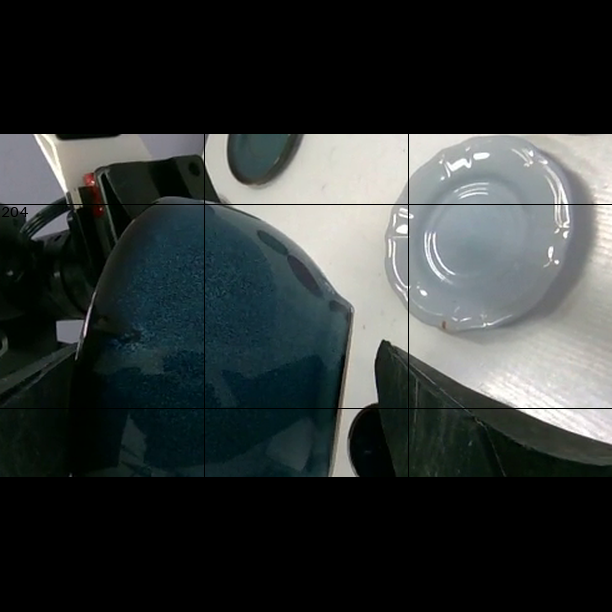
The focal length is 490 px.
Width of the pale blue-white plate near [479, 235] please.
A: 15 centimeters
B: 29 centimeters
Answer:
A
